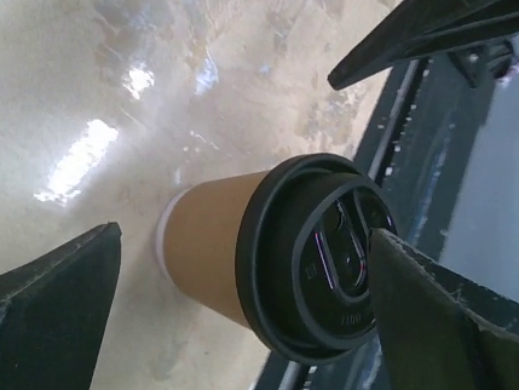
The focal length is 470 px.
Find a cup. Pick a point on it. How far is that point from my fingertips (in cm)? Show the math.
Where the fingertips would meet: at (241, 239), depth ~ 14.8 cm
Cup: at (266, 247), depth ~ 17.7 cm
Forward = object depth - fingertip depth = 17.7 - 14.8 = 2.9 cm
Right of the fingertips ~ 0.8 cm
Down from the fingertips ~ 0.8 cm
Distance = sqrt(forward**2 + right**2 + down**2) = sqrt(2.9**2 + 0.8**2 + 0.8**2) = 3.1 cm
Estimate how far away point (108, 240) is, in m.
0.136
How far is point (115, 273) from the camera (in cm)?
14.4
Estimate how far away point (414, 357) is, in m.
0.103
